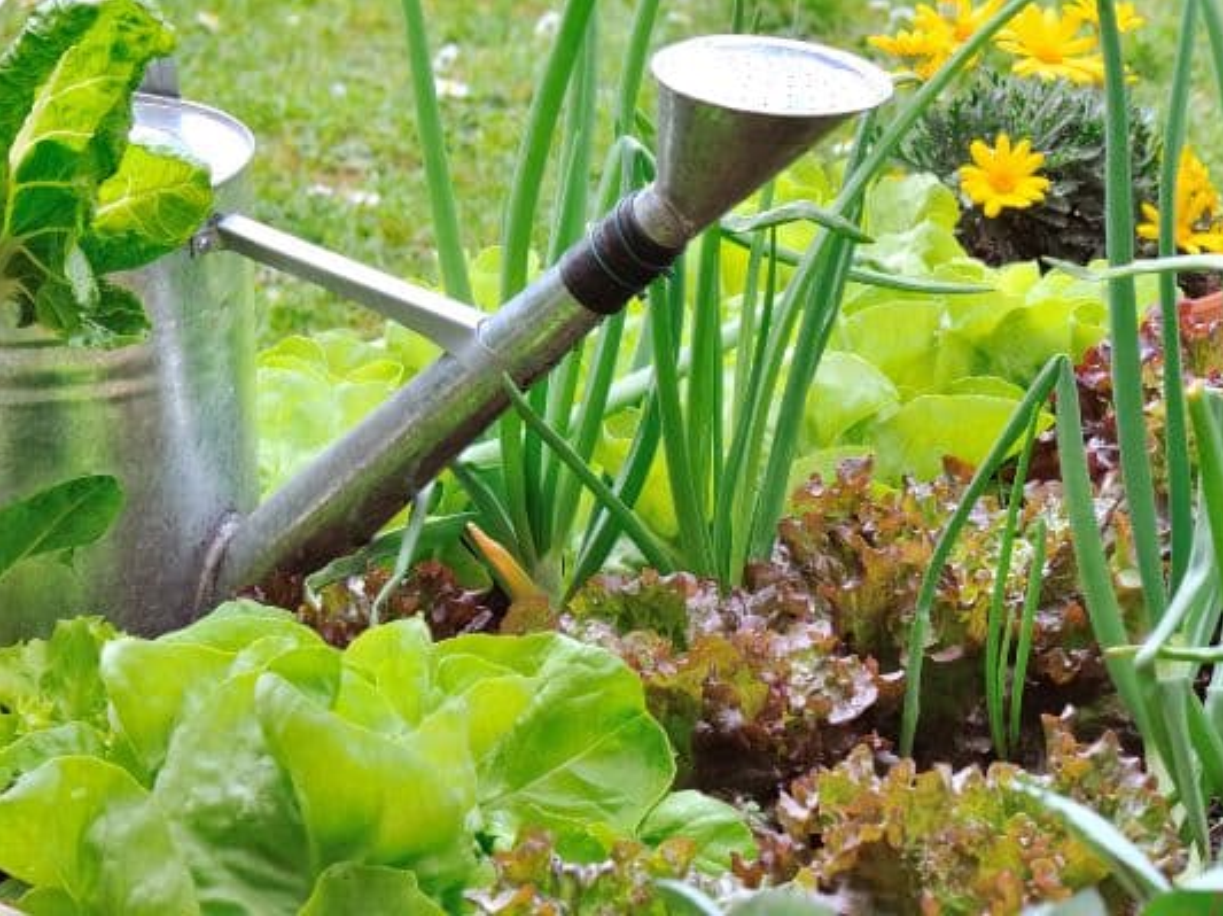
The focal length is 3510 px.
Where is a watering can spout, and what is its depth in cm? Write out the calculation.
Location: (563, 306)
Edges: (198, 595), (838, 51)
Span in pixels = √((838 - 198)² + (595 - 51)²) = 840 px
Actual span ≈ 41.5 cm
Distance = focal length × actual span / span in pixels = 3510 × 41.5 / 840 = 173.4 cm
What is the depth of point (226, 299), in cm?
186.9
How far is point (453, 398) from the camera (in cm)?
178.1
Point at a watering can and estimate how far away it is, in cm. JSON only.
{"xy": [205, 368], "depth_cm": 185.5}
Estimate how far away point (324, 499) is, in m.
1.844
